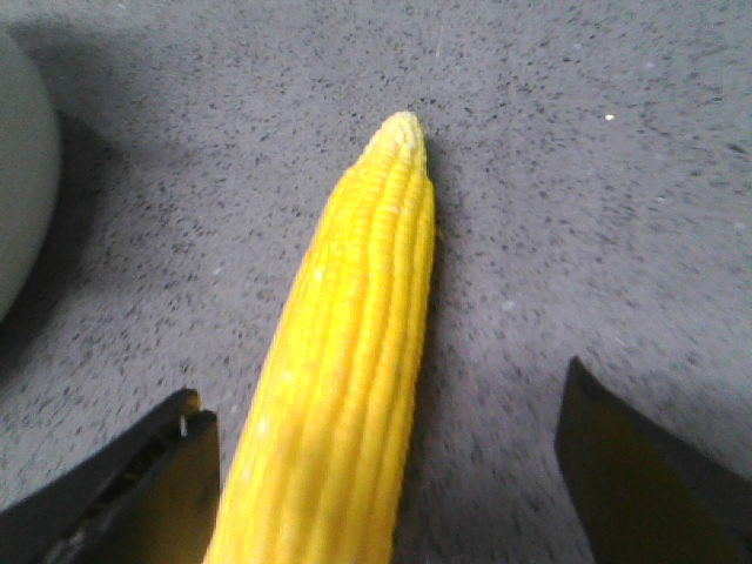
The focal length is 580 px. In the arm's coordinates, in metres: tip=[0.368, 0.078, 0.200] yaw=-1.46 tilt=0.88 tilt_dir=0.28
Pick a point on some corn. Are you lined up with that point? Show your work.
Corn: at (314, 481)
Where the gripper would land if lowered straight down: (440, 490)
Error right in the image ≈ -0.028 m
Error up in the image ≈ -0.003 m
Image right, in the arm's axes = (cos(yaw), sin(yaw)) = (cos(-1.46), sin(-1.46)) = (0.111, -0.994)
Image up, in the arm's axes = (-sin(yaw), cos(yaw)) = (0.994, 0.111)
Move = error right · image right + error up · image up = -0.028 · (0.111, -0.994) + (-0.003) · (0.994, 0.111) = (-0.006, 0.027) m
New position = tip + move = (0.368, 0.078) + (-0.006, 0.027) = (0.362, 0.105) m
Distance to move = √((-0.006)² + 0.027²) = 0.028 m
Lined up (within 0.02 m)? 0.028 ≥ 0.02, so no
